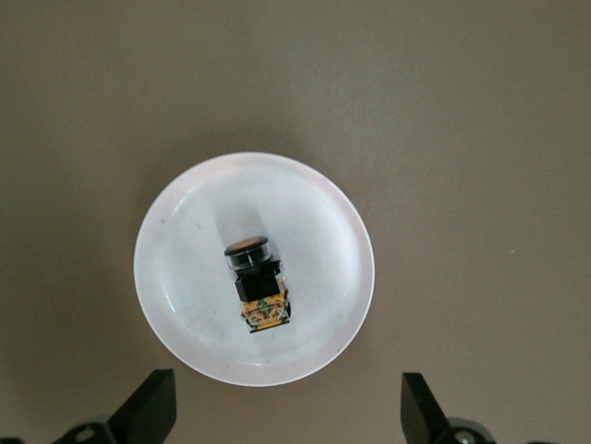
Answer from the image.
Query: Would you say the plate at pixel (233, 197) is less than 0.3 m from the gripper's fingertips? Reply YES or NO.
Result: YES
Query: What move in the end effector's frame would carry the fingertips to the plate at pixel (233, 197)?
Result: 0.053 m left, then 0.078 m up, then 0.147 m forward
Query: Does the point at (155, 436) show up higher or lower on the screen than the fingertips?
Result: lower
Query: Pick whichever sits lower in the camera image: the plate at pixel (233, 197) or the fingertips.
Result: the fingertips
